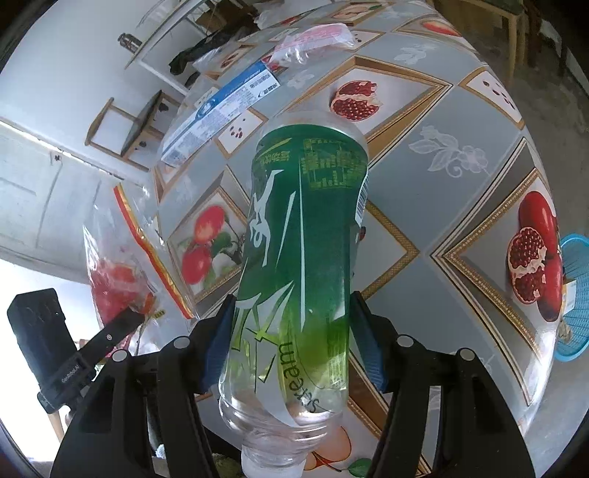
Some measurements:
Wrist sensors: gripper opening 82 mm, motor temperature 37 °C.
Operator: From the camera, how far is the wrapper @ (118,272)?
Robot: The distance from the camera to the wrapper @ (118,272) is 132 millimetres.
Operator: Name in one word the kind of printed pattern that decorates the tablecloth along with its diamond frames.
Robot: Fruit
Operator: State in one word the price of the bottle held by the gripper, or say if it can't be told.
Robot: Unknown
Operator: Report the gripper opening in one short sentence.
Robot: The gripper opening is 82 mm.
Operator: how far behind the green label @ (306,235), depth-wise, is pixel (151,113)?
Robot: From the camera, pixel (151,113) is more distant than the green label @ (306,235) by 867 millimetres.
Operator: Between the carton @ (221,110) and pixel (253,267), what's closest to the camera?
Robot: Weighing the carton @ (221,110) against pixel (253,267) for camera distance, the nearer is pixel (253,267).
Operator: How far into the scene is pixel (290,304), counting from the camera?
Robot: The range from the camera to pixel (290,304) is 89 millimetres.
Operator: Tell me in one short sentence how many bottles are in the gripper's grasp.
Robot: There is one bottle in the gripper's grasp.
